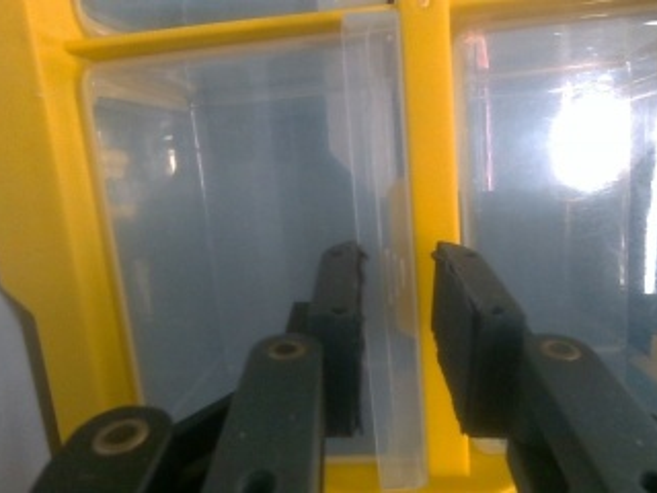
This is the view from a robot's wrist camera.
**camera to the spot at 126,198 distance pls
Answer in centimeters.**
around 11.8cm

**camera to the spot at 448,190 distance pls
Answer in centimeters.**
around 9.8cm

**camera to the spot at 354,467 distance pls
Answer in centimeters.**
around 10.2cm

